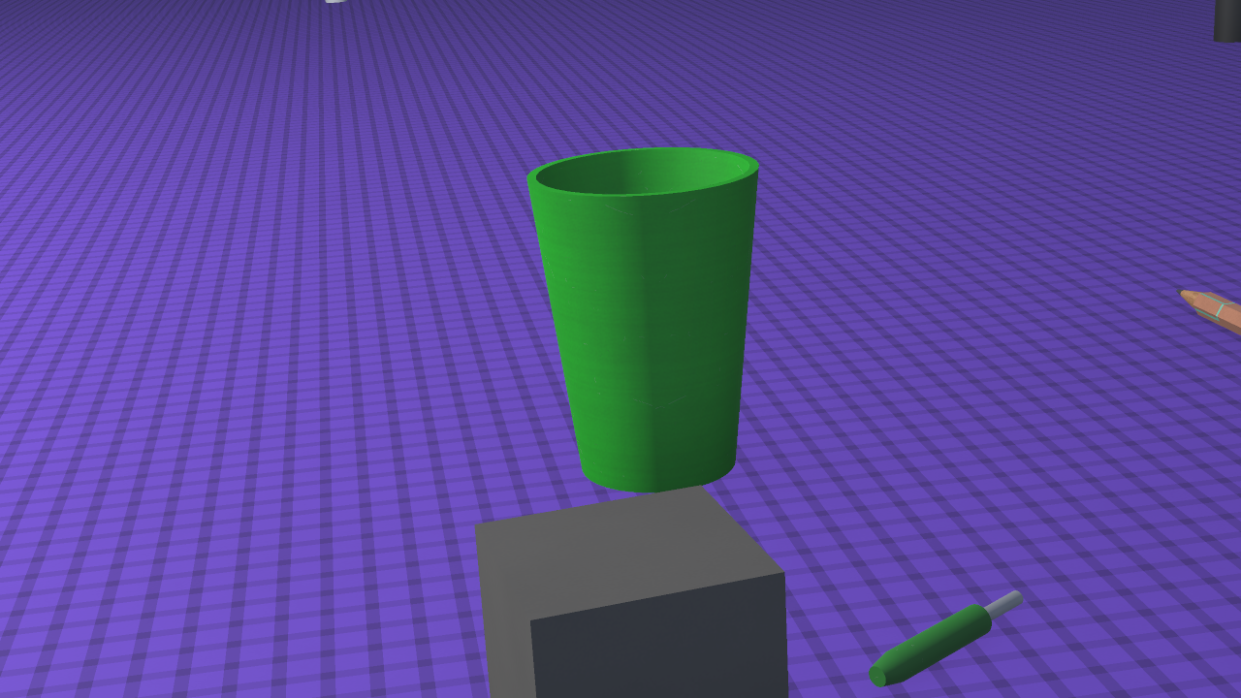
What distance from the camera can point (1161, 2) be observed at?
169.9 centimetres

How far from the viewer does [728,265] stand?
1.766 ft

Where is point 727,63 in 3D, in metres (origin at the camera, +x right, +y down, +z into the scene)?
(0.094, -0.249, 1.472)

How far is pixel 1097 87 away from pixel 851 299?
0.573m

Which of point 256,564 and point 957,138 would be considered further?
point 957,138

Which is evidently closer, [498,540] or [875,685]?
[498,540]

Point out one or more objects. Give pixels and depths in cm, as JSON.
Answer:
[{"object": "cup", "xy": [650, 306], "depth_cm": 53.2}]

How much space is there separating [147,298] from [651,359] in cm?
38.3

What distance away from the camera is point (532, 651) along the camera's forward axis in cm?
35.9

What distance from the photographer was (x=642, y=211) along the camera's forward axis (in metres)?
0.519

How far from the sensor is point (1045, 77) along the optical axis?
1.307 m

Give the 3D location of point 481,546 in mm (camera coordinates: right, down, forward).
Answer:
(-33, 47, 401)

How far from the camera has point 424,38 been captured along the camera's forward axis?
1.769m

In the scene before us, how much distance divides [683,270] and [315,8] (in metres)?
1.700

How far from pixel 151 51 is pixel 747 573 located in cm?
155.9

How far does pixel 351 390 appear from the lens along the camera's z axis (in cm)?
67.9

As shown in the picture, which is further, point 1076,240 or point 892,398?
point 1076,240

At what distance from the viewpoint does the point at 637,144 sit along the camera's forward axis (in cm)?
114.0
